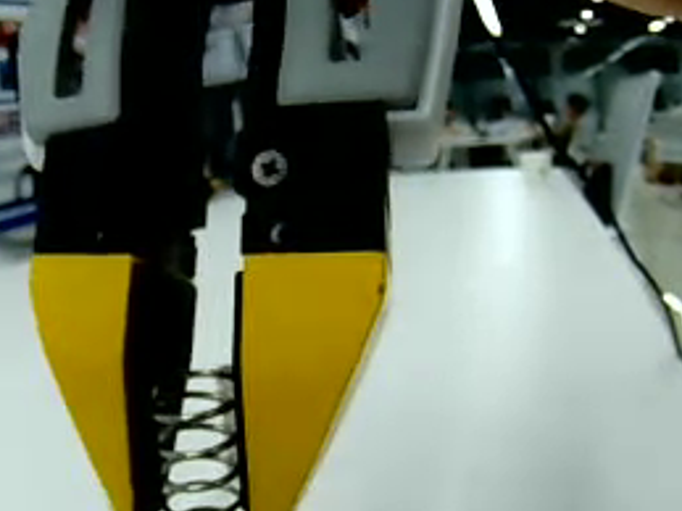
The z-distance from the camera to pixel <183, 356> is 9cm.
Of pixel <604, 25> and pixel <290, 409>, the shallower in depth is pixel <290, 409>.
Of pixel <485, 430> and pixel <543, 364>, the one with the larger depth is pixel <543, 364>.
